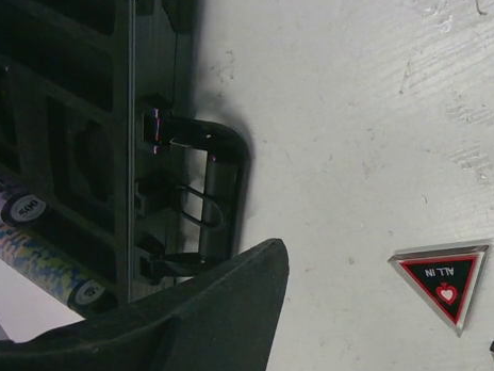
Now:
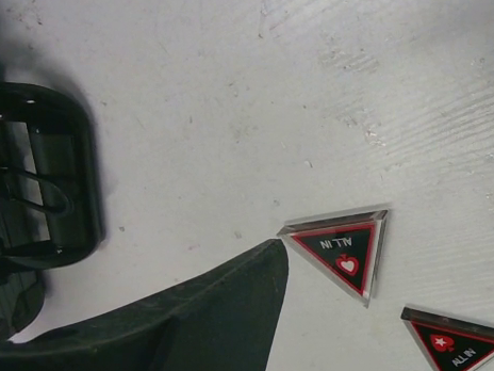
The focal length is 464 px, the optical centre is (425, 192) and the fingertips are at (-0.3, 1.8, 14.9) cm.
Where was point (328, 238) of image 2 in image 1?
[432, 267]
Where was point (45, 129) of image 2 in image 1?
[219, 158]
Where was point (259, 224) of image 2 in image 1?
[372, 252]
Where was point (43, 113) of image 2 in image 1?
[218, 145]
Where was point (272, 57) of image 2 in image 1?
[407, 109]
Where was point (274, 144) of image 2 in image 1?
[397, 181]
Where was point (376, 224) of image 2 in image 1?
[478, 256]
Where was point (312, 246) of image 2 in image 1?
[417, 274]
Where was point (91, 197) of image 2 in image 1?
[236, 218]
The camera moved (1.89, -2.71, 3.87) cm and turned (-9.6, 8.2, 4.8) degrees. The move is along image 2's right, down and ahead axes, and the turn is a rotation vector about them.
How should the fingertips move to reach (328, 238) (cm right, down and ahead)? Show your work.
Match in image 1: (432, 267)
Lens distortion: small
With the camera's turn undone = (432, 267) rotated by (9.6, -8.2, -4.8) degrees = (369, 191)
Shift in y = 191 - 238 = -47 px
Pixels from centre = 191 - 192 = -1 px
Depth = (focal length × move down - pixels from centre × move ahead) / shift = (464 × (-2.71) - (-1) × 3.87) / (-47) = (-1257.44 - (-3.87)) / (-47) = -1253.57 / (-47) = 26.7 cm
Right of the camera = (x - centre x) × depth / focal length = (328 - 425) × 26.7 / 464 = -5.6 cm
Down from the camera = (y - centre y) × depth / focal length = (238 - 192) × 26.7 / 464 = 2.6 cm
From the fingertips = (right, down, depth) - fingertips = (-5.6, 2.6, 26.7) - (-0.3, 1.8, 14.9) = (-5.3, 0.8, 11.8) cm
If I closed now, would that point be between the fingertips? no
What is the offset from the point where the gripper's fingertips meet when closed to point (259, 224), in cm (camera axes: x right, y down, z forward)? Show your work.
Match in image 1: (372, 252)
Lens distortion: small
With the camera's turn undone = (372, 252) rotated by (9.6, -8.2, -4.8) degrees = (306, 182)
Shift in x = 306 - 259 = 47 px
Pixels from centre = 306 - 425 = -119 px
Depth = (focal length × move right - pixels from centre × move ahead) / shift = (464 × 1.89 - (-119) × 3.87) / 47 = (876.96 - (-460.53)) / 47 = 1337.49 / 47 = 28.5 cm
Right of the camera = (x - centre x) × depth / focal length = (259 - 425) × 28.5 / 464 = -10.2 cm
Down from the camera = (y - centre y) × depth / focal length = (224 - 192) × 28.5 / 464 = 2.0 cm
From the fingertips = (right, down, depth) - fingertips = (-10.2, 2.0, 28.5) - (-0.3, 1.8, 14.9) = (-9.9, 0.2, 13.6) cm
If I closed now, would that point be between the fingertips? no
